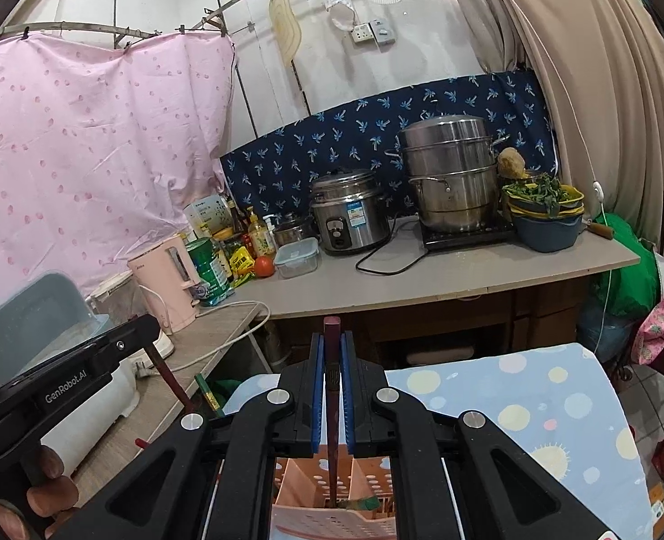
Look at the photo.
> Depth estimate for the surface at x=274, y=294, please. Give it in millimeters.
Roughly 811 mm.
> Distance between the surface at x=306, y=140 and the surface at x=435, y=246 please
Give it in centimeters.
Looks like 68.2 cm.
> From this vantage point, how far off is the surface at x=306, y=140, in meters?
I'd say 1.052 m.
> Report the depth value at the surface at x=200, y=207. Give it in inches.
I'd say 42.3 in.
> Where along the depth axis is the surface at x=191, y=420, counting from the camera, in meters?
I'd estimate 0.062 m.
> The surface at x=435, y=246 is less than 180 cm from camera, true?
yes
